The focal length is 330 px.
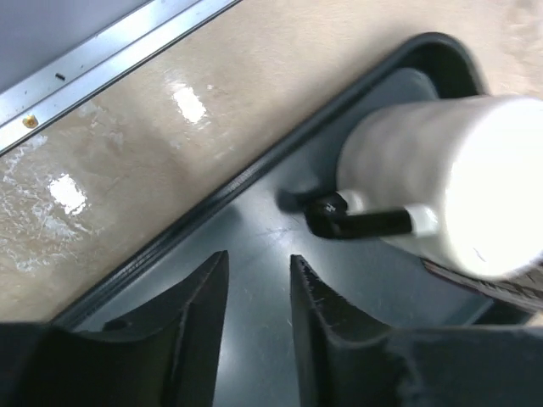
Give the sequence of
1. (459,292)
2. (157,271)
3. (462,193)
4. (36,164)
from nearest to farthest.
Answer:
(462,193) → (36,164) → (157,271) → (459,292)

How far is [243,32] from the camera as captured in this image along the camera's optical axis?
17.7cm

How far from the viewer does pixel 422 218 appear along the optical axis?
133 mm

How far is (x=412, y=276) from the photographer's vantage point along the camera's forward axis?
245 mm

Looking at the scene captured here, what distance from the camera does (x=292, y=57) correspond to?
0.187 meters

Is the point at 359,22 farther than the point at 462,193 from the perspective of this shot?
Yes

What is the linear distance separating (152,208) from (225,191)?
0.045m

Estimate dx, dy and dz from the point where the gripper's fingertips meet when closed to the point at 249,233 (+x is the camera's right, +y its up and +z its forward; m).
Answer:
(-0.009, 0.008, 0.050)

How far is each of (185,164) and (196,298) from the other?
0.104 metres

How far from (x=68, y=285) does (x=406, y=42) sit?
0.737 ft

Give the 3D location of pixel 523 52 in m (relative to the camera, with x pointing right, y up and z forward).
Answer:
(0.181, 0.112, 0.240)

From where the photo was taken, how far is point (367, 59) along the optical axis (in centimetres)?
20.2

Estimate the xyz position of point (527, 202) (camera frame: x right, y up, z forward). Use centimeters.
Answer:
(11.1, 0.2, 14.5)

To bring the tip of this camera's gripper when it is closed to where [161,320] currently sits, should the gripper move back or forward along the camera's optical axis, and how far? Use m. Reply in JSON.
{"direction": "back", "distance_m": 0.072}

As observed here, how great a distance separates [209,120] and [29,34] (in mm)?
87

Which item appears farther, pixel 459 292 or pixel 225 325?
pixel 459 292

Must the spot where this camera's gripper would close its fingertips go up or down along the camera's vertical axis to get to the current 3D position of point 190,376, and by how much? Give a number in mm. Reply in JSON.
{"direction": "down", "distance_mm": 17}

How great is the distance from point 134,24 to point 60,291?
0.142 m

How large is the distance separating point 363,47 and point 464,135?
0.101m

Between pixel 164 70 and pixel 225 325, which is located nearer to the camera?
pixel 164 70

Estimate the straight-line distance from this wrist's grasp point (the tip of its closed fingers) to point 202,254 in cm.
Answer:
5.6

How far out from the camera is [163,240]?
0.161 m

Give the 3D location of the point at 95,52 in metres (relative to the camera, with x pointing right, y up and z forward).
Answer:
(-0.088, 0.075, 0.158)

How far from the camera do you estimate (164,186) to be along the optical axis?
17.8 centimetres

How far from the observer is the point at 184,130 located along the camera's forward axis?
17.7 centimetres

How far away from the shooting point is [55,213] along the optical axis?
6.48 inches

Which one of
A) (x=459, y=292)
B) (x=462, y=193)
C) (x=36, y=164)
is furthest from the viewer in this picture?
(x=459, y=292)
